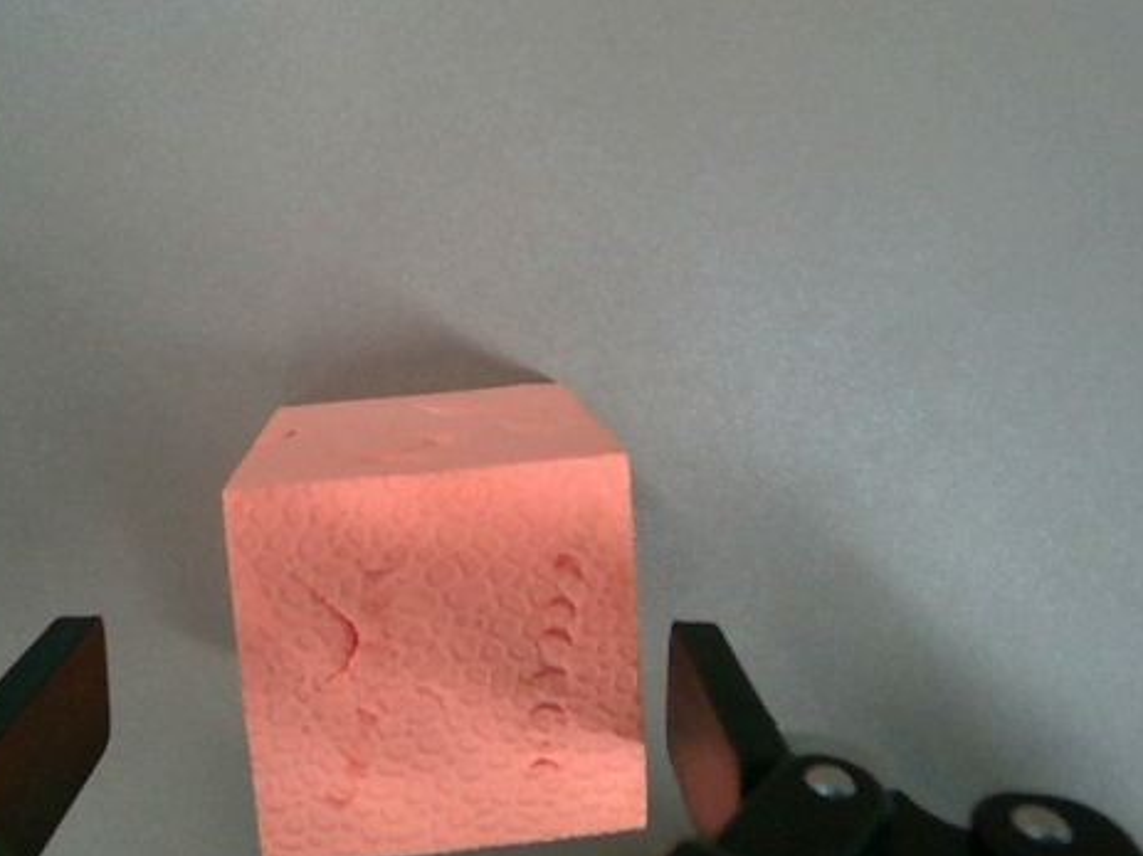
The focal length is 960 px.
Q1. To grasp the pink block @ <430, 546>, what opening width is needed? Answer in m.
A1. About 0.058 m

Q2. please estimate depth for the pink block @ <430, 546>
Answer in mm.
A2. About 138 mm

